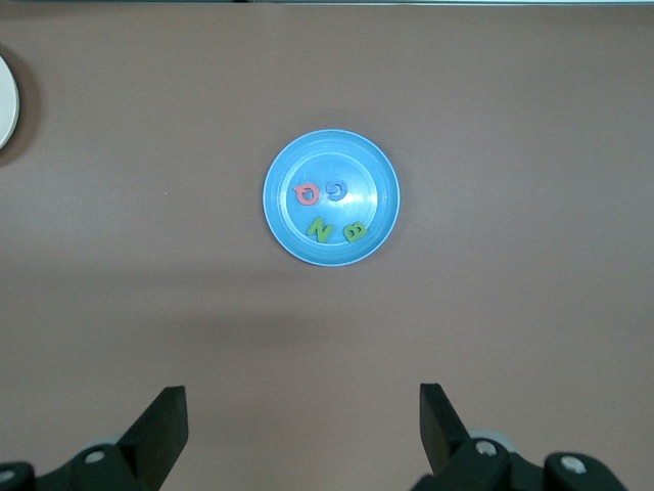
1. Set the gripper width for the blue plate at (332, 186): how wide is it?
0.197m
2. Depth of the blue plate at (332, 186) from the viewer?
0.588m
